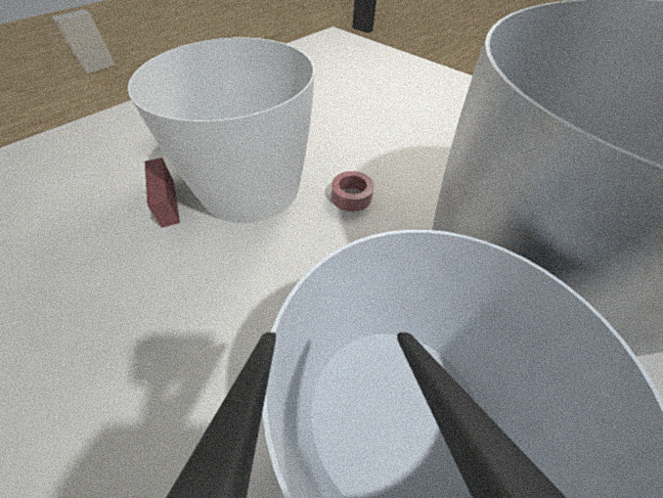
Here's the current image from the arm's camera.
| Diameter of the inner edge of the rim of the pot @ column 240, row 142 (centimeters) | 16 cm |
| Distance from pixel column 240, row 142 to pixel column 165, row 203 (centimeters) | 13 cm |
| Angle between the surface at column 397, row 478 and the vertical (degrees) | 90 deg |
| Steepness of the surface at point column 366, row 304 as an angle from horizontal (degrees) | 78 deg |
